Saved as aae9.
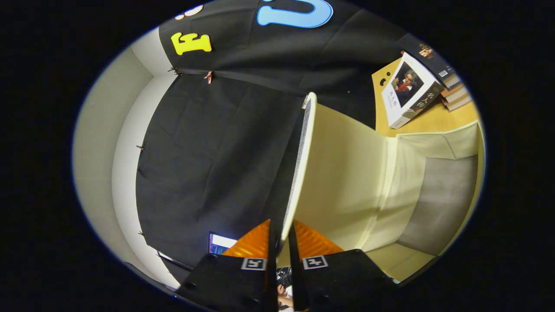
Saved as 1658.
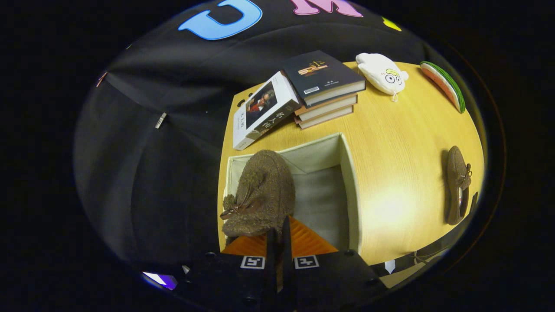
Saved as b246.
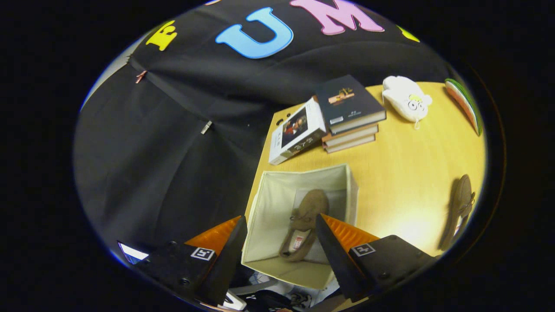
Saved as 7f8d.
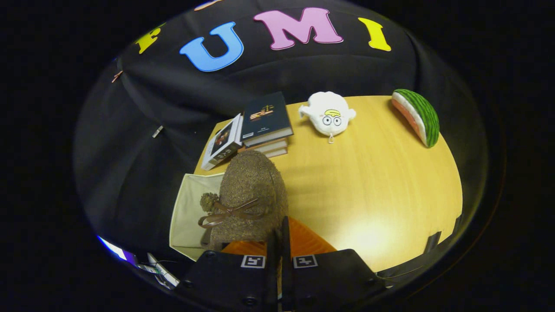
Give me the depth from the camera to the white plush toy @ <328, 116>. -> 41.1cm
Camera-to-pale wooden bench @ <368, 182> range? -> 34.2cm
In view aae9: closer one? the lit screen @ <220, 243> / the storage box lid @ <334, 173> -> the storage box lid
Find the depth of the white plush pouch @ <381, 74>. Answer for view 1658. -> 24.7cm
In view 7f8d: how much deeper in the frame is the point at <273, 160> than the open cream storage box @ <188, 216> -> 16.3cm
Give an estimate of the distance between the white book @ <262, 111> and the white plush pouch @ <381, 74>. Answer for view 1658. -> 38.0cm
